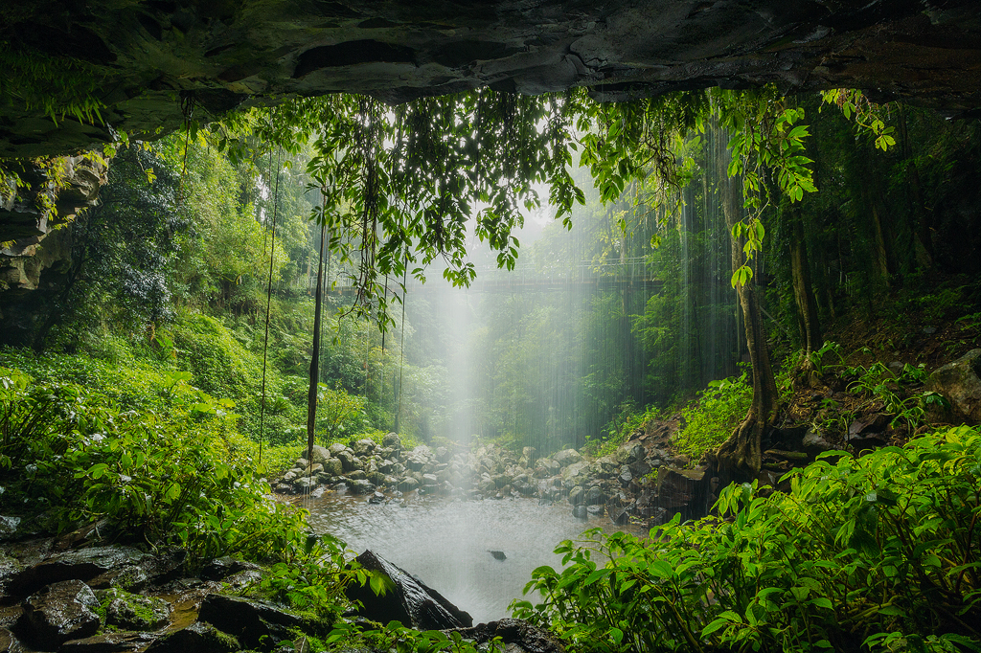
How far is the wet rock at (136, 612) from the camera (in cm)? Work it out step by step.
Endpoints: (94, 594), (170, 611)
Actual size ~ 34.5 cm
Apparent size = sqrt((170 - 94)**2 + (611 - 594)**2) = 78 px
Focal length ~ 420 px
Depth = focal length * actual size / apparent size = 420 * 34.5 / 78 = 185.8 cm
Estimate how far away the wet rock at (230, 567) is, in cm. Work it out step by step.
Endpoints: (200, 578), (255, 564)
Actual size ~ 31.8 cm
Apparent size = sqrt((255 - 200)**2 + (578 - 564)**2) = 57 px
Depth = focal length * actual size / apparent size = 420 * 31.8 / 57 = 234.3 cm
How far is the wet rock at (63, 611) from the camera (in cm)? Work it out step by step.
Endpoints: (21, 630), (96, 598)
Actual size ~ 33.0 cm
Apparent size = sqrt((96 - 21)**2 + (630 - 598)**2) = 82 px
Depth = focal length * actual size / apparent size = 420 * 33.0 / 82 = 169.0 cm
